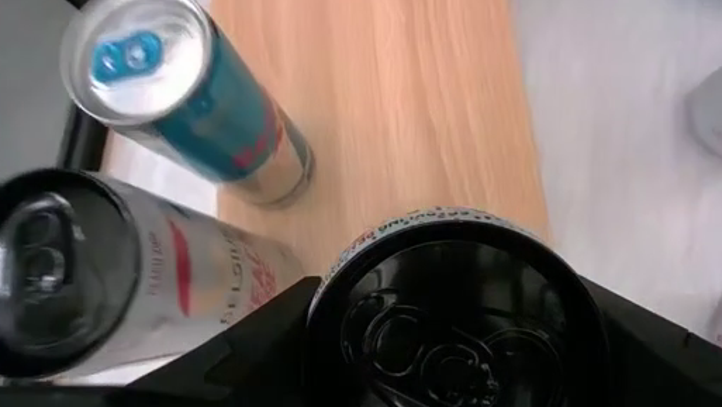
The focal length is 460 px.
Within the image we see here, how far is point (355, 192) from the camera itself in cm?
27.0

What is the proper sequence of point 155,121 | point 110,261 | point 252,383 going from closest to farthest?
point 252,383 → point 110,261 → point 155,121

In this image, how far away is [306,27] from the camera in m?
0.303

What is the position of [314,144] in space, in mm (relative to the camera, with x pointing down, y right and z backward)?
(-36, -28, -282)

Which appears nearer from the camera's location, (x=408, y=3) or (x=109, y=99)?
(x=109, y=99)

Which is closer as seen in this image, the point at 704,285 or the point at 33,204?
the point at 33,204

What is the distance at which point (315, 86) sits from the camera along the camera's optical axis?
0.291 m

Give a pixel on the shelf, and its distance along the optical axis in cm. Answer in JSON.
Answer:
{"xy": [384, 99], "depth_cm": 28.3}

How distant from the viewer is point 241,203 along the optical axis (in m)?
0.281

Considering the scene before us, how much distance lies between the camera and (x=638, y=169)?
291 mm

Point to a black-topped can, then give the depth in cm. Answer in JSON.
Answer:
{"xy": [455, 338], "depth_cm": 7.5}

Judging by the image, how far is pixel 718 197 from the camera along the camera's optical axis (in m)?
0.280

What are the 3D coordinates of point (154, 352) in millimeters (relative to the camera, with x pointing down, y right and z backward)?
(43, -59, -133)

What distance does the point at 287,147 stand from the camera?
0.226 m

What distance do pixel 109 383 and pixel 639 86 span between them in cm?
41.5

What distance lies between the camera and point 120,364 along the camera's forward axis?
0.125 m

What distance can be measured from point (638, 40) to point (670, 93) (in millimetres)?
45

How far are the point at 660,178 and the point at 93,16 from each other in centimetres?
31.8

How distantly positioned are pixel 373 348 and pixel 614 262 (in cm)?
26.0
